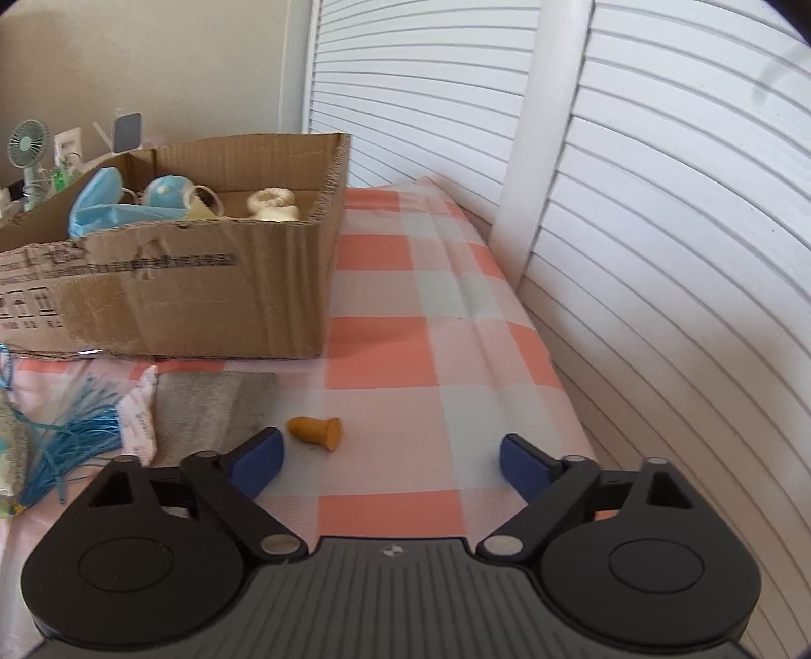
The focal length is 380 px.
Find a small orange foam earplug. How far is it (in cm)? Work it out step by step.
Position in the image: (308, 429)
Opposite edges: (289, 432), (342, 434)
Apparent span = sqrt((342 - 289)^2 + (434 - 432)^2) = 53 px
Actual span: about 2.3 cm
Depth = focal length * actual span / apparent span = 380 * 2.3 / 53 = 16.5 cm
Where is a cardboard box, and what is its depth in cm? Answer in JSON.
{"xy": [237, 289], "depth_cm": 15.6}
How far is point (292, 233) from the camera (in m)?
0.141
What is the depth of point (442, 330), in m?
0.222
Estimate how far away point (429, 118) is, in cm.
43.1
